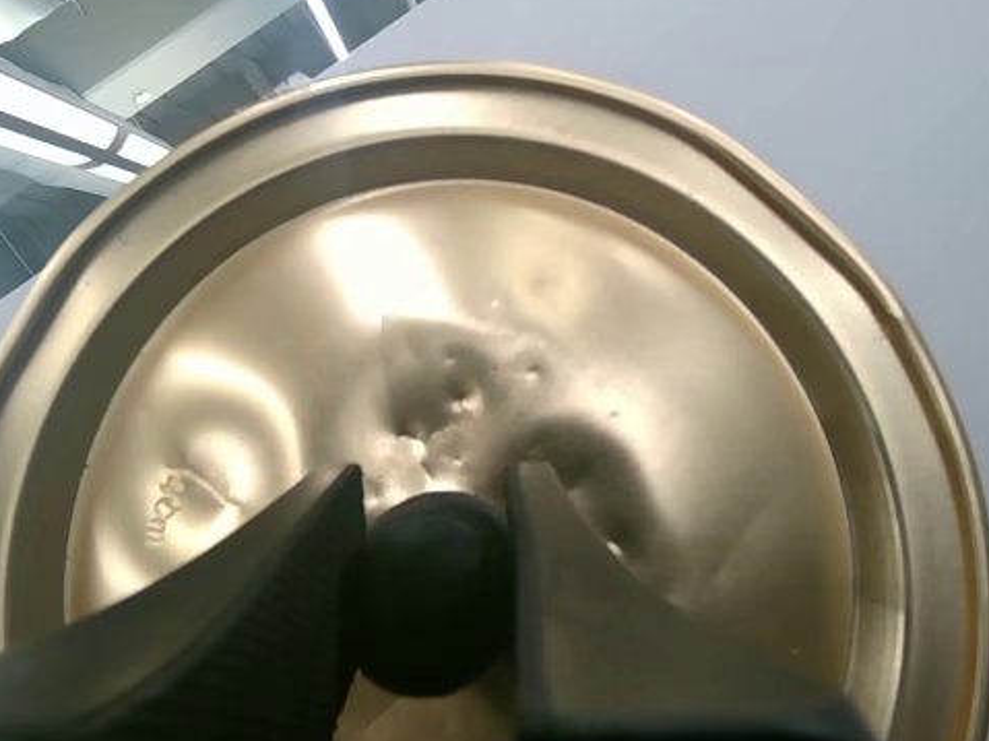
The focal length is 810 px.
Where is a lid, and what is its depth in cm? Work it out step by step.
Pixel: (432, 273)
Endpoints: (6, 342), (969, 458)
Apparent size = √((969 − 6)² + (458 − 342)²) = 970 px
True size ≈ 17.9 cm
Distance from the camera = focal length × true size / apparent size = 810 × 17.9 / 970 = 14.9 cm
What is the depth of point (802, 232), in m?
0.153
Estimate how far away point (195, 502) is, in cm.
14.9
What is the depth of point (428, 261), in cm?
16.0
